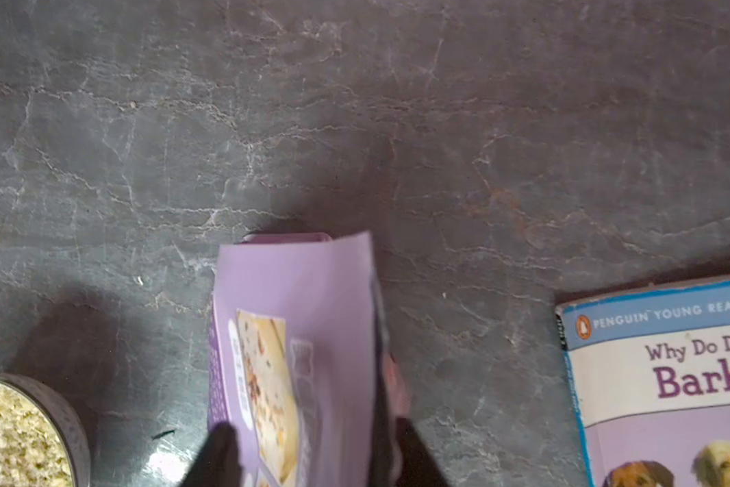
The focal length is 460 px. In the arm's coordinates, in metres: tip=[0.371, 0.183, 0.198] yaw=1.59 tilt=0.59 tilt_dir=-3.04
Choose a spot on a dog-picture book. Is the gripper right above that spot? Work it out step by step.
Dog-picture book: pixel (724, 422)
Where the gripper would land: (324, 314)
Error right in the image ≈ 0.223 m
Error up in the image ≈ -0.050 m
Image right, in the arm's axes = (cos(yaw), sin(yaw)) = (cos(1.59), sin(1.59)) = (-0.019, 1.000)
Image up, in the arm's axes = (-sin(yaw), cos(yaw)) = (-1.000, -0.019)
Move = error right × image right + error up × image up = 0.223 × (-0.019, 1.000) + (-0.050) × (-1.000, -0.019) = (0.046, 0.224) m
Goal = tip + move = (0.371, 0.183) + (0.046, 0.224) = (0.417, 0.407) m
Length of the move = √(0.046² + 0.224²) = 0.229 m
Lined up (within 0.02 m)? 0.229 ≥ 0.02, so no
